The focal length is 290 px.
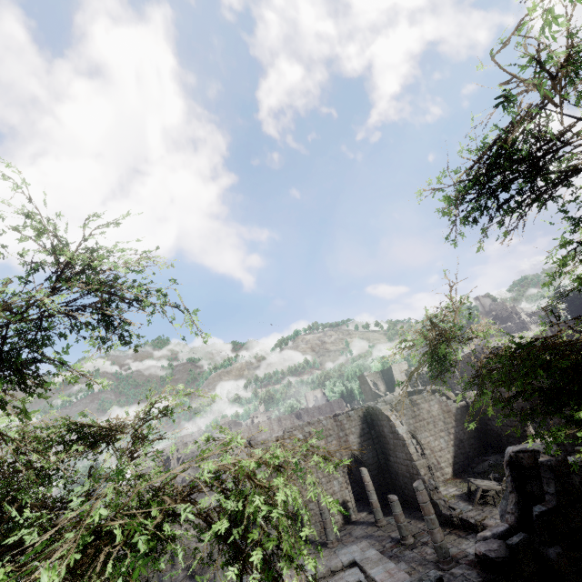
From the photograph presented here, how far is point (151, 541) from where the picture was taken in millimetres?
2889

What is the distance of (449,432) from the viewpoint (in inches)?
992

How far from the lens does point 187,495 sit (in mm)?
3035

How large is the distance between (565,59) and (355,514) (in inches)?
1055

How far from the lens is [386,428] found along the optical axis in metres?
22.1

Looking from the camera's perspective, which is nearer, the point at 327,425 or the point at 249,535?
the point at 249,535

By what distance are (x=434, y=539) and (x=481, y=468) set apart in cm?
1259

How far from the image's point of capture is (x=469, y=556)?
13.3m

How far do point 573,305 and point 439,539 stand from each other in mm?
55509

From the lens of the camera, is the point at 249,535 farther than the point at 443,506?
No

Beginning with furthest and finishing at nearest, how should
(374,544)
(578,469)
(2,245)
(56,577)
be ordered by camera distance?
(374,544) → (578,469) → (2,245) → (56,577)

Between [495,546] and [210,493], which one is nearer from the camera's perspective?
[495,546]

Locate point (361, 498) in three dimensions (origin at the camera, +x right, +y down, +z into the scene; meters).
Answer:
(5.89, 17.37, 24.33)

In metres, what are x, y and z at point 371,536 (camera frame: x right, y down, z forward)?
(4.97, 15.18, 17.95)

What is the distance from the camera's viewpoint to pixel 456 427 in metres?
25.5

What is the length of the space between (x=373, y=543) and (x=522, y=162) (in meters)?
21.8

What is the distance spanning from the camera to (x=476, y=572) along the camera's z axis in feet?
16.8

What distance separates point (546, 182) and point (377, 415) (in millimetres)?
23472

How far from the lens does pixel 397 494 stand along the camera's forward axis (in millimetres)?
21797

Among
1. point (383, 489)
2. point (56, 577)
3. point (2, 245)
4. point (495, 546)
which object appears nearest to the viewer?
point (56, 577)

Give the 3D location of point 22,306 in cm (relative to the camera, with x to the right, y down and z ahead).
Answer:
(-246, 14, 266)

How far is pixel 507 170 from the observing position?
2.66m

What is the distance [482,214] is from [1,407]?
5.29m
